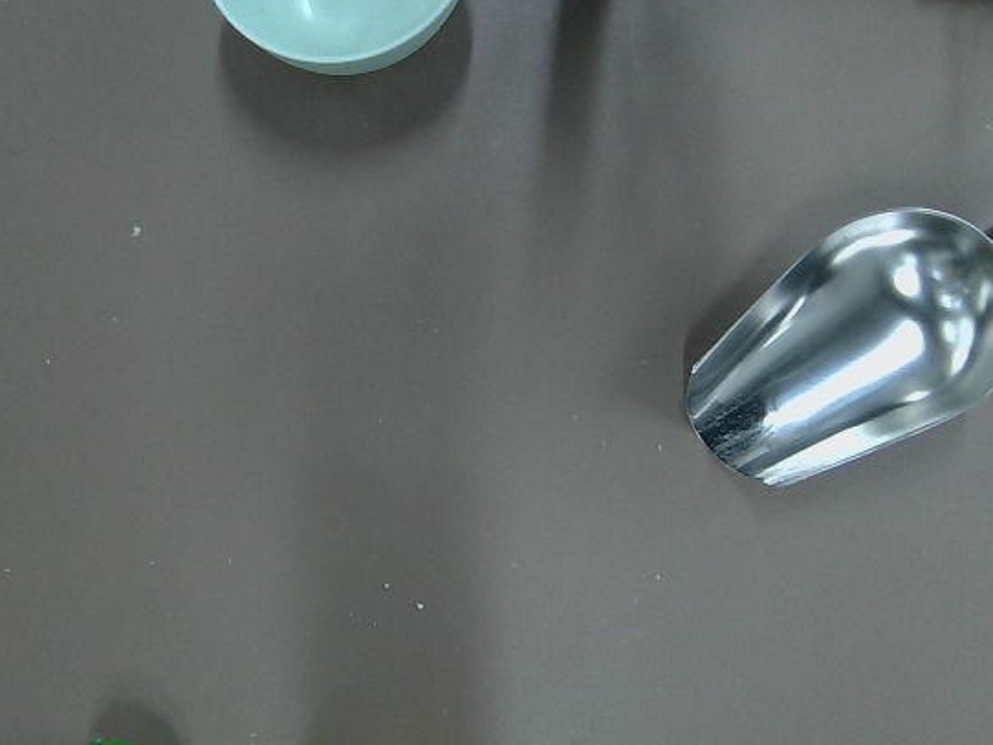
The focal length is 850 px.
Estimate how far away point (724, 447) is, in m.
0.408
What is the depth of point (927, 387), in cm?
38.5
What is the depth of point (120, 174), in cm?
45.9
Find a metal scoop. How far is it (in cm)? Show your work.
Position in the image: (891, 326)
Endpoints: (824, 240), (908, 435)
Size in the image = sqrt((908 - 824)**2 + (435 - 240)**2) = 212 px
Physical size ~ 9.6 cm
Distance = focal length * physical size / size in the image = 850 * 9.6 / 212 = 38.5 cm
